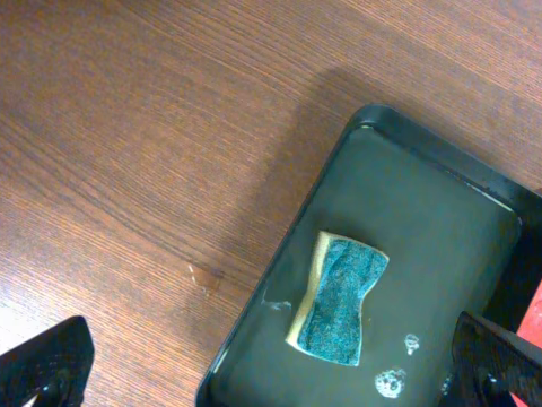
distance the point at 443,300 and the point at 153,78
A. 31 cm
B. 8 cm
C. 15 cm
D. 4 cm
A.
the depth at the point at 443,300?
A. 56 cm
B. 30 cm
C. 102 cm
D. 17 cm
B.
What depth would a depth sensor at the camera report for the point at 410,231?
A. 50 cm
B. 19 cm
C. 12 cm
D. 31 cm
D.
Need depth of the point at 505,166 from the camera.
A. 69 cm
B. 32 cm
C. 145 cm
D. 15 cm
B.
